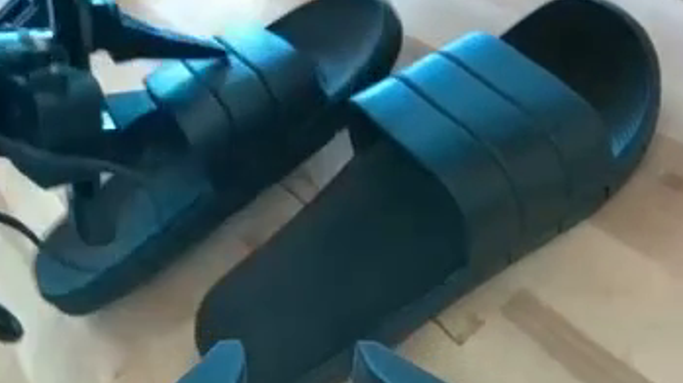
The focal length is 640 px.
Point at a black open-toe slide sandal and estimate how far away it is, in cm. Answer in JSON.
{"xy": [501, 133], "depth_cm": 28.5}
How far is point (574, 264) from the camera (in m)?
0.309
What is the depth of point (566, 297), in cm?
30.4
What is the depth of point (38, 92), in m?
0.292
